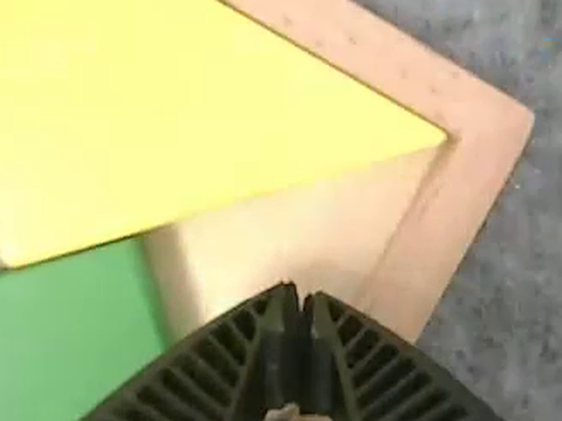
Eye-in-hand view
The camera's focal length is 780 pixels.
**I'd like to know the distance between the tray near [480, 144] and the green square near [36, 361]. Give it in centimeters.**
7.7 cm

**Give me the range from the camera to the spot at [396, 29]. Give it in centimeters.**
About 11.9 cm.

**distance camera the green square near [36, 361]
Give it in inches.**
Maybe 4.9 in.

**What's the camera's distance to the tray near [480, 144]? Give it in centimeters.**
Estimated at 12.2 cm.

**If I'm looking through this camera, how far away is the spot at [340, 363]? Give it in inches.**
4.2 in from the camera.

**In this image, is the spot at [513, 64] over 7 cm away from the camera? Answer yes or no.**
Yes.

